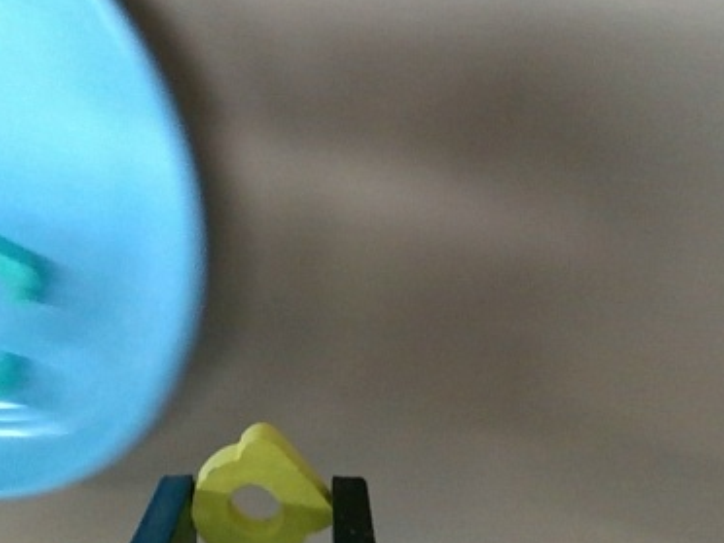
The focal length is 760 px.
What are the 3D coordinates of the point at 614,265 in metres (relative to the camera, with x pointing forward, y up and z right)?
(0.195, 0.002, 0.063)

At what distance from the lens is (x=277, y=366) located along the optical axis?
0.224 m

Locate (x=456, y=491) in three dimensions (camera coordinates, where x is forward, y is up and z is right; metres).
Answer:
(0.231, -0.066, 0.028)

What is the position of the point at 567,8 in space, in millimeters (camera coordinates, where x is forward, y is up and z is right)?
(172, 60, 46)

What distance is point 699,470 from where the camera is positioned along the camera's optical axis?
0.215m

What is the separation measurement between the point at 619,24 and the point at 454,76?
0.126ft

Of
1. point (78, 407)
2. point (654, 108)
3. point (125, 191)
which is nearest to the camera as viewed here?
point (654, 108)

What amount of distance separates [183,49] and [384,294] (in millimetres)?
84

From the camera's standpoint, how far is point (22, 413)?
0.233 m

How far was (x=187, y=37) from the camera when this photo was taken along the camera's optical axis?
0.188 meters

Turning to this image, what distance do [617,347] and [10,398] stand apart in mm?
183

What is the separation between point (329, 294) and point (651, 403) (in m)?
0.091

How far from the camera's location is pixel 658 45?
172 millimetres

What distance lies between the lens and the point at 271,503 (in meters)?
0.165

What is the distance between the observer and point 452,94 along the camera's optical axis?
184mm

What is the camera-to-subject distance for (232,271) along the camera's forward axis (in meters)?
0.213

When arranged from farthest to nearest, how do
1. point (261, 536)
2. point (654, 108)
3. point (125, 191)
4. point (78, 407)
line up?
1. point (78, 407)
2. point (125, 191)
3. point (654, 108)
4. point (261, 536)

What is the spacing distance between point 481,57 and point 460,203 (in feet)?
0.121

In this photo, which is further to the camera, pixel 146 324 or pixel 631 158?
pixel 146 324

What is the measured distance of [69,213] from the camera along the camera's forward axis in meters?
0.209

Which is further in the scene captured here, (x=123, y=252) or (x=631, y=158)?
(x=123, y=252)

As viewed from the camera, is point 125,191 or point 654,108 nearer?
point 654,108

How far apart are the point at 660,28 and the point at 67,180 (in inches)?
6.15
